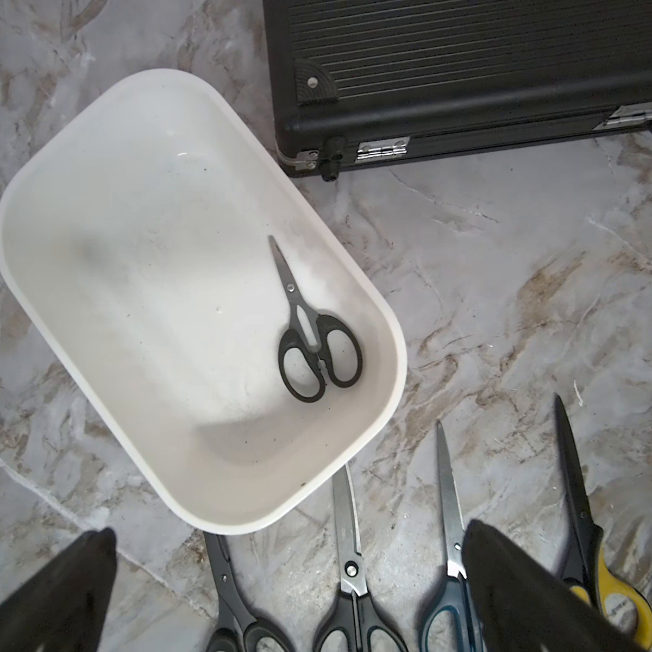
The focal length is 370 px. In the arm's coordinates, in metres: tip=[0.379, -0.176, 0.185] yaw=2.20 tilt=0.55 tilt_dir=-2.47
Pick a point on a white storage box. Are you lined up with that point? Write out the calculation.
White storage box: pixel (17, 271)
Where the gripper would land: (296, 429)
Gap right in the picture ≈ -0.166 m
Gap up in the picture ≈ 0.096 m
Picture right, in the arm's axes = (cos(yaw), sin(yaw)) = (cos(2.20), sin(2.20)) = (-0.589, 0.808)
Picture up, in the arm's axes = (-sin(yaw), cos(yaw)) = (-0.808, -0.589)
Move = gap right * picture right + gap up * picture up = -0.166 * (-0.589, 0.808) + 0.096 * (-0.808, -0.589) = (0.020, -0.191) m
Target = tip + move = (0.379, -0.176) + (0.020, -0.191) = (0.399, -0.367) m
Distance to move = sqrt(0.020^2 + (-0.191)^2) = 0.192 m
Lined up (within 0.02 m)? 0.192 >= 0.02, so no
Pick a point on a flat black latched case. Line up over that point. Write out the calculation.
Flat black latched case: pixel (507, 74)
Where the gripper would land: (296, 429)
Gap right in the picture ≈ 0.123 m
Gap up in the picture ≈ 0.199 m
Picture right, in the arm's axes = (cos(yaw), sin(yaw)) = (cos(2.20), sin(2.20)) = (-0.589, 0.808)
Picture up, in the arm's axes = (-sin(yaw), cos(yaw)) = (-0.808, -0.589)
Move = gap right * picture right + gap up * picture up = 0.123 * (-0.589, 0.808) + 0.199 * (-0.808, -0.589) = (-0.233, -0.018) m
Target = tip + move = (0.379, -0.176) + (-0.233, -0.018) = (0.146, -0.194) m
Distance to move = sqrt((-0.233)^2 + (-0.018)^2) = 0.234 m
Lined up before the move (within 0.02 m)? 0.234 >= 0.02, so no
